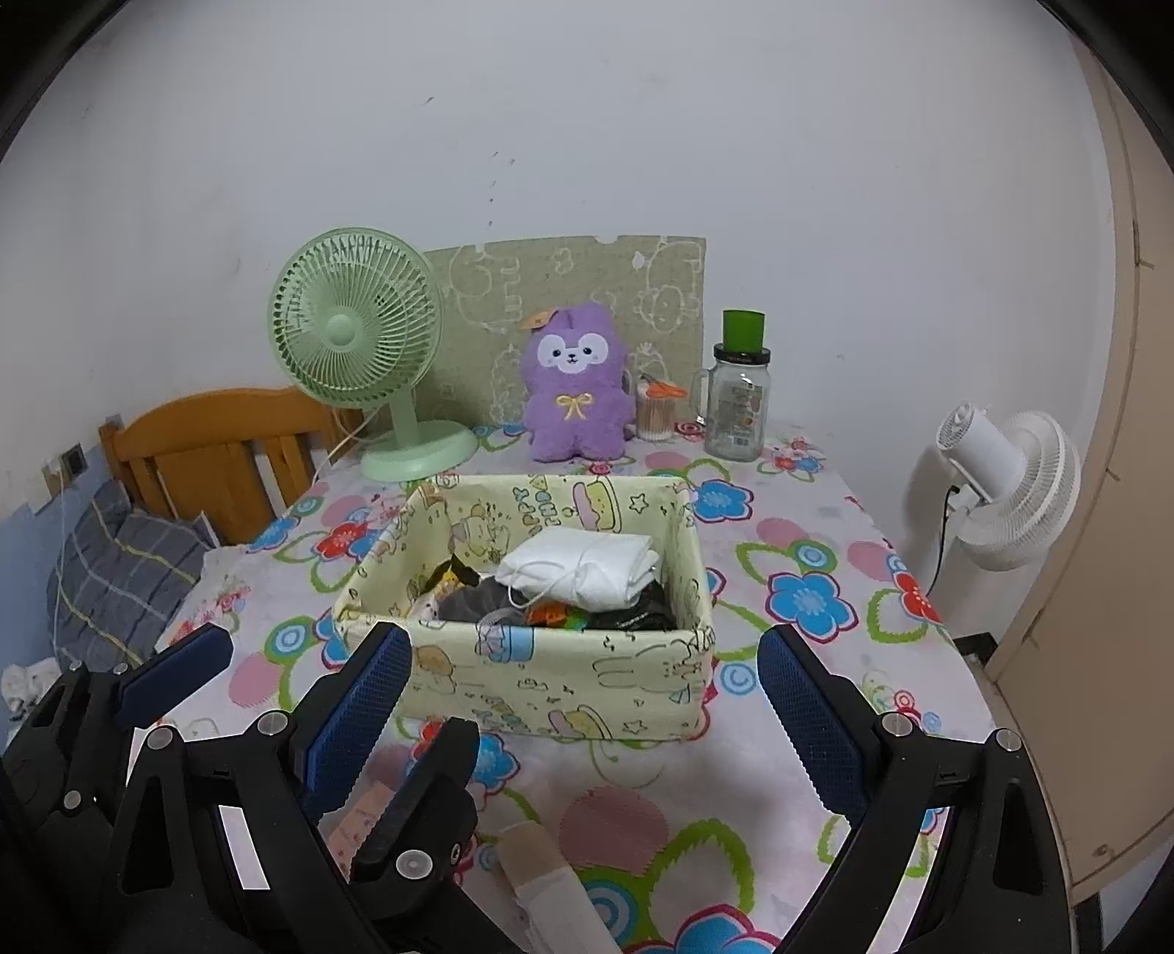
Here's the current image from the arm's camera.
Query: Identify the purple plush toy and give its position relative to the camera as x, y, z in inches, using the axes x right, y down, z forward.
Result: -0.3, -5.6, 21.3
